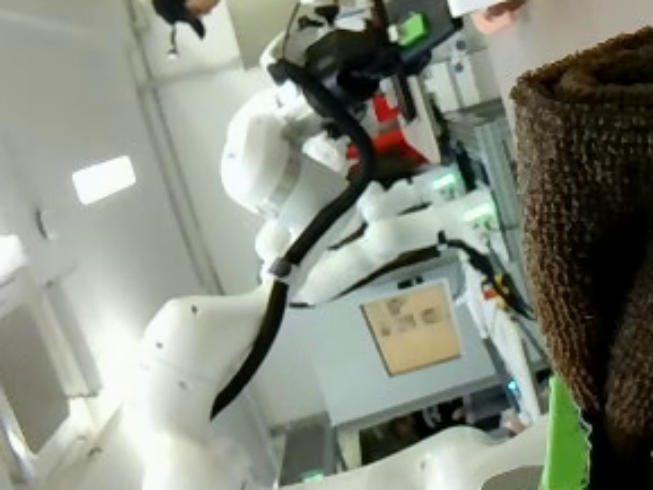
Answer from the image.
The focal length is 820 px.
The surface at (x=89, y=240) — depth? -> about 4.09 metres
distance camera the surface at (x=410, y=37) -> about 0.86 metres
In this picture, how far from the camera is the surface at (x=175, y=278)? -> about 5.22 metres
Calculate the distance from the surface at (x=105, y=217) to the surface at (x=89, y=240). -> about 0.36 metres
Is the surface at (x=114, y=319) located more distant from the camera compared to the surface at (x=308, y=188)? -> yep
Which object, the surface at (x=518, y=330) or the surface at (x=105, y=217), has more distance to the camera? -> the surface at (x=105, y=217)
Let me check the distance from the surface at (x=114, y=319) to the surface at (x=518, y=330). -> about 2.36 metres
